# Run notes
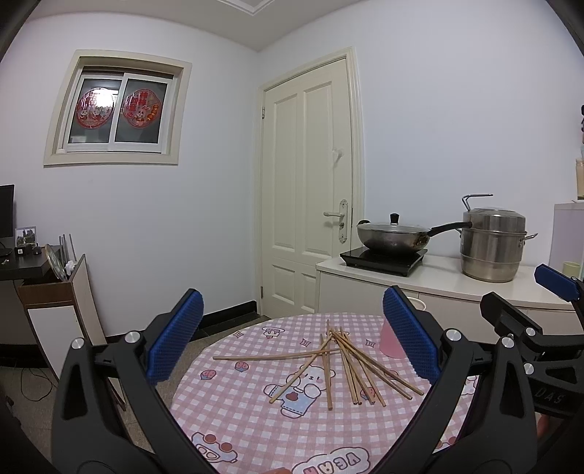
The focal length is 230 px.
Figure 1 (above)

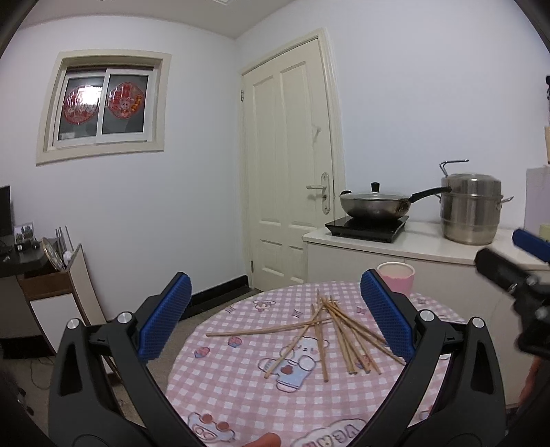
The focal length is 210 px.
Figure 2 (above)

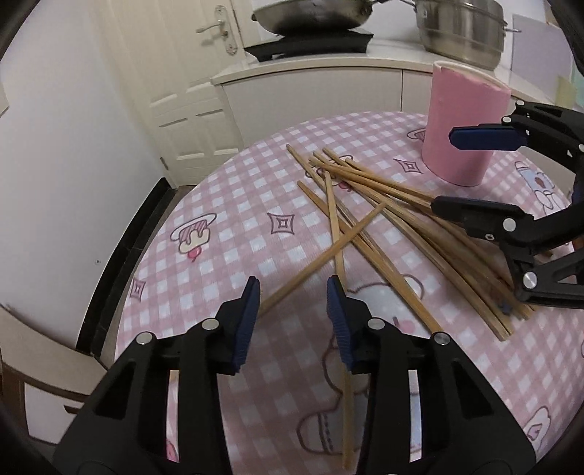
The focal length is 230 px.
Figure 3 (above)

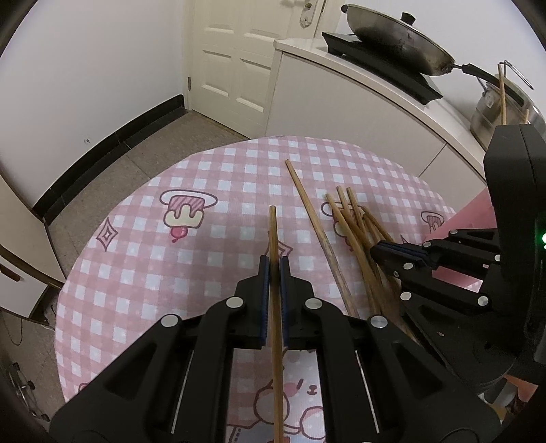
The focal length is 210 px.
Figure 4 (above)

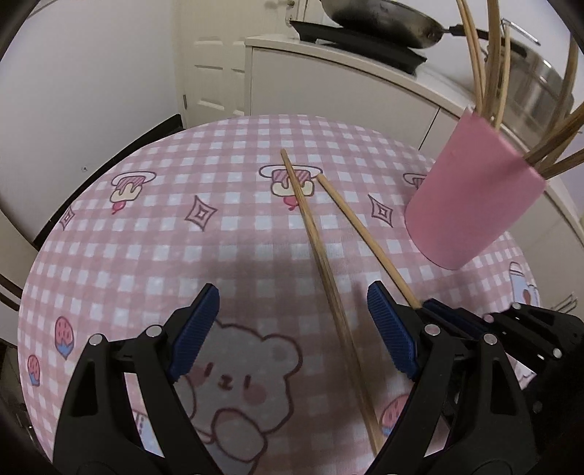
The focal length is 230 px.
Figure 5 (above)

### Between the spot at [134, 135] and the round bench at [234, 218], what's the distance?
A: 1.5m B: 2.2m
A

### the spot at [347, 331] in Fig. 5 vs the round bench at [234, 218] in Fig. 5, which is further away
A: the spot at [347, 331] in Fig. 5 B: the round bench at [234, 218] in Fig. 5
B

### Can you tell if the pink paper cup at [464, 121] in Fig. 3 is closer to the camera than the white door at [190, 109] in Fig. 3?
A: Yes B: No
A

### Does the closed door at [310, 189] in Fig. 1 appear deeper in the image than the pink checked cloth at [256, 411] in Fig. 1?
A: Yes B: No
A

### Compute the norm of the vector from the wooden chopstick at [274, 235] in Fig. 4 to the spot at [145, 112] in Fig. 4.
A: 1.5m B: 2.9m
A

